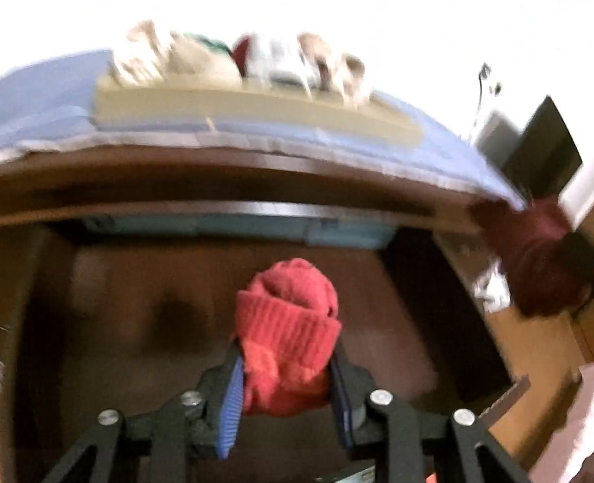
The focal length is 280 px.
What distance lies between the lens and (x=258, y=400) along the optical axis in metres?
0.094

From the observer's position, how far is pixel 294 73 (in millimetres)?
204

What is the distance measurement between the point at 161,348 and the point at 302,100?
228 millimetres

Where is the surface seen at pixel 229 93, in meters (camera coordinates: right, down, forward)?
(-0.046, -0.106, 0.174)

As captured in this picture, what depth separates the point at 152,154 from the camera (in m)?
0.145

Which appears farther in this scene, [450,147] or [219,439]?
[450,147]

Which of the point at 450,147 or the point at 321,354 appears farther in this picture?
the point at 450,147

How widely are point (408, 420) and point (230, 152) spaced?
0.538 ft

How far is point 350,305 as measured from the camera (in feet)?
0.978

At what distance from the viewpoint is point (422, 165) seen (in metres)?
0.249

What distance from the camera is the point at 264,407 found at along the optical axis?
94 mm

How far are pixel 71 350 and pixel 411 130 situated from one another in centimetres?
38.1

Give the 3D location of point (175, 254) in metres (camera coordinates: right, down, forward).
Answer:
(-0.125, 0.012, 0.269)

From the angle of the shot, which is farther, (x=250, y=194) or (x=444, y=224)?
(x=444, y=224)

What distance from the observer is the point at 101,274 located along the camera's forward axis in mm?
221

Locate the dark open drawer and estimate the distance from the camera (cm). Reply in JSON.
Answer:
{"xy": [134, 319], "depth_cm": 20.6}

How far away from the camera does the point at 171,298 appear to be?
0.234 metres

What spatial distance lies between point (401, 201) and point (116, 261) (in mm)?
281
